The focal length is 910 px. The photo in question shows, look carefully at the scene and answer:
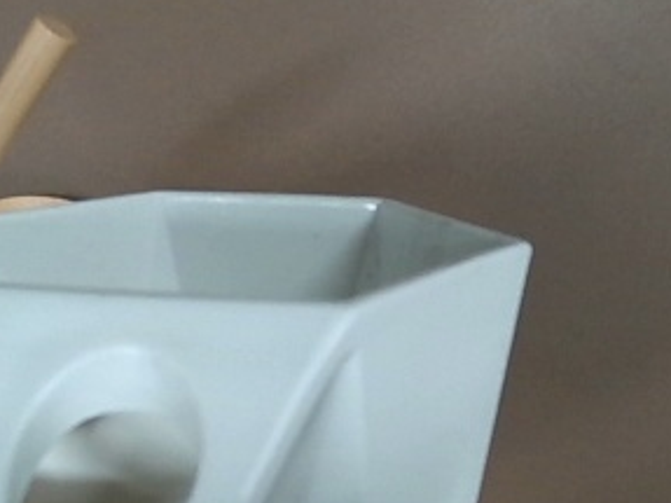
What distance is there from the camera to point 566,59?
0.385 meters

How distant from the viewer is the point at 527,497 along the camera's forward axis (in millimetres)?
386

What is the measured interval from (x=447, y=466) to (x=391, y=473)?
1.3 cm

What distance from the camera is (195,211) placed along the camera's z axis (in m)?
0.175

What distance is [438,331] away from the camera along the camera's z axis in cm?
11.5

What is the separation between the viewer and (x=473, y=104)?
1.246 ft

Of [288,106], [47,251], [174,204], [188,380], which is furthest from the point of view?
[288,106]

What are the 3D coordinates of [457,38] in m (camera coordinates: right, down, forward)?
(0.049, -0.086, 0.378)

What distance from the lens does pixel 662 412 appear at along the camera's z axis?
0.393 meters

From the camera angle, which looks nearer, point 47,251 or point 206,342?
point 206,342

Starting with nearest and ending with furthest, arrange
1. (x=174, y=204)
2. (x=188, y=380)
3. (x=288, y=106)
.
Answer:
(x=188, y=380) < (x=174, y=204) < (x=288, y=106)

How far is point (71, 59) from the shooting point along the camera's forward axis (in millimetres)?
358

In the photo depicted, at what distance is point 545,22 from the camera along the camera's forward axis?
15.09 inches

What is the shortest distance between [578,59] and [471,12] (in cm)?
4.9

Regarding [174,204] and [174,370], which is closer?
[174,370]

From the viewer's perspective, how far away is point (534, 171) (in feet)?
1.259

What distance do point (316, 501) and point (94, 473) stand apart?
27 millimetres

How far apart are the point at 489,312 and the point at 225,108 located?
0.260 metres

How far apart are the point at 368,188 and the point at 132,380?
27.7cm

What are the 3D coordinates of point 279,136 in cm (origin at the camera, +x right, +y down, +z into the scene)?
(-2.3, -4.6, 36.9)

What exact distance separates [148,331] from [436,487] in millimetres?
48

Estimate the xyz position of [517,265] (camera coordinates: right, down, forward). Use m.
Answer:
(0.025, 0.002, 0.126)

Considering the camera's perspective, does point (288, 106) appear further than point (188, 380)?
Yes
